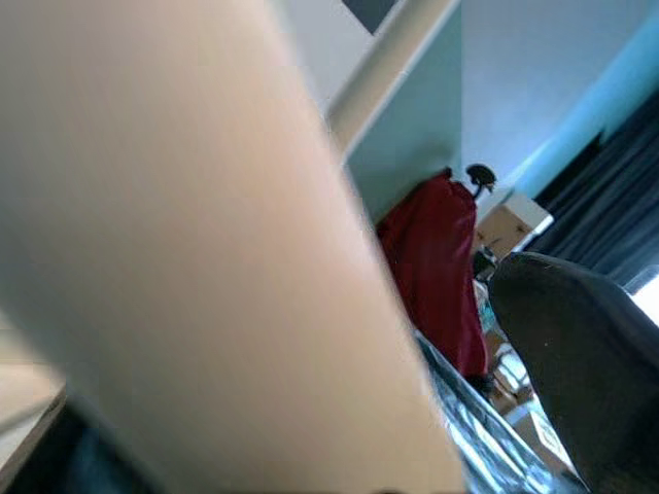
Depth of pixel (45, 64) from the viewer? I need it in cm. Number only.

7.4

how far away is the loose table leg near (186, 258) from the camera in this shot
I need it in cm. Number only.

7.5

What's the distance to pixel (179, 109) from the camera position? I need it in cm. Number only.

7.8

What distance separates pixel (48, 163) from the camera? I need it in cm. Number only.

7.4

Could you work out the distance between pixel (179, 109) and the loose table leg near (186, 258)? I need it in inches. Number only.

1.1

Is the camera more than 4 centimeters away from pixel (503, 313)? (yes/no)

yes

